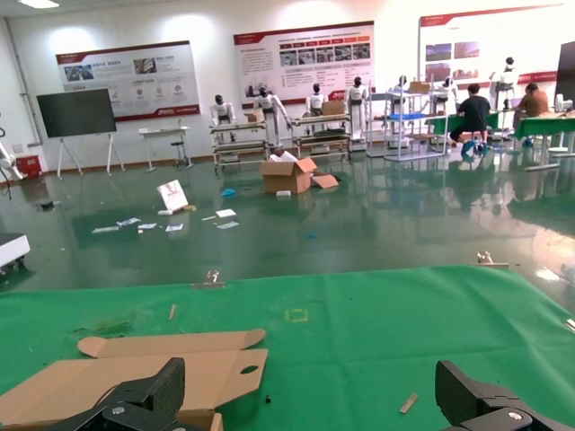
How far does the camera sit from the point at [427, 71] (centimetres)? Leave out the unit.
655
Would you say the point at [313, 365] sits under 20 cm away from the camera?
no
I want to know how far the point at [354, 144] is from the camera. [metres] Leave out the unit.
7.31
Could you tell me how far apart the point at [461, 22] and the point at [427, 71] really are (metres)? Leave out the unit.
0.95
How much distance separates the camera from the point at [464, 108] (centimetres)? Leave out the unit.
580
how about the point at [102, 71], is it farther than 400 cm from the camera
yes
